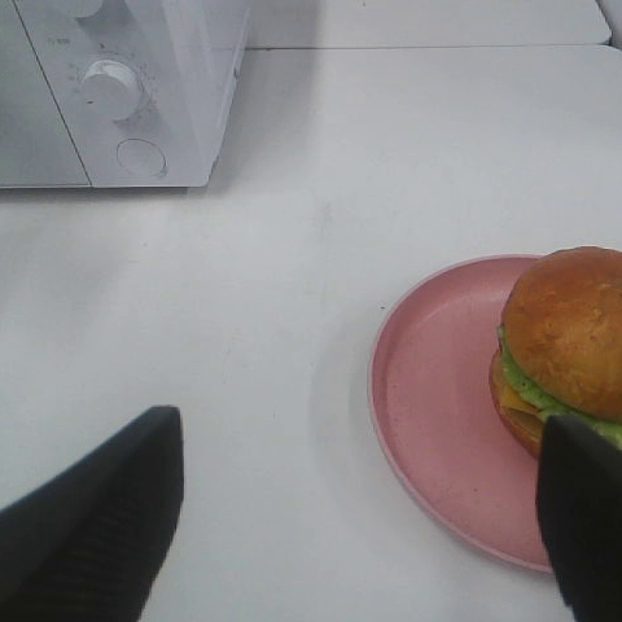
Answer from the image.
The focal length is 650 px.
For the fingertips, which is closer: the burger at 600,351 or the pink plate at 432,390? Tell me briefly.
closer: the burger
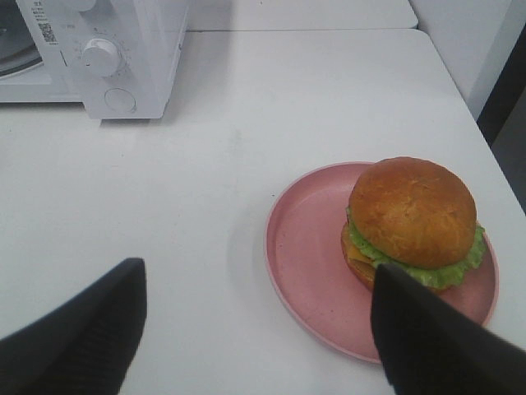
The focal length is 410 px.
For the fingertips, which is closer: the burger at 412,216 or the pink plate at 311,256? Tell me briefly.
closer: the burger
